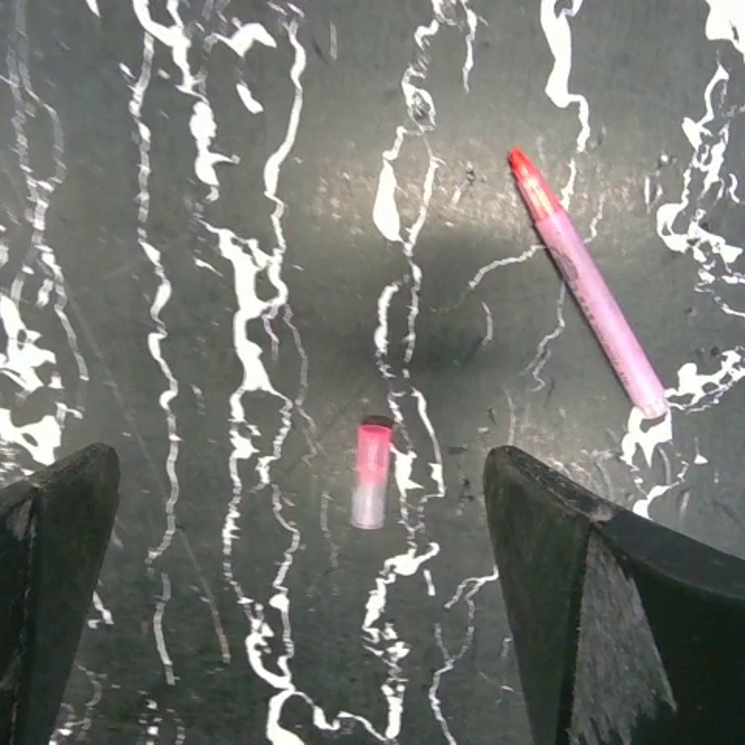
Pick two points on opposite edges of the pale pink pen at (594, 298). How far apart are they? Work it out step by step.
Real size ≈ 10.7 cm
Edges: (512, 151), (659, 414)
Size in pixels = √((659 - 512)² + (414 - 151)²) = 301 px
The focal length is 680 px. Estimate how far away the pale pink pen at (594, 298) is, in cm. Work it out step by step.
Depth = focal length × real size / size in pixels = 680 × 10.7 / 301 = 24.2 cm
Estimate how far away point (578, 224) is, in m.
0.236
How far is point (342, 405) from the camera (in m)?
0.263
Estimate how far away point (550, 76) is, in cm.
22.8
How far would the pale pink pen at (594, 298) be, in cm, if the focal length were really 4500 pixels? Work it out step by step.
Depth = focal length × real size / size in pixels = 4500 × 10.7 / 301 = 160.0 cm
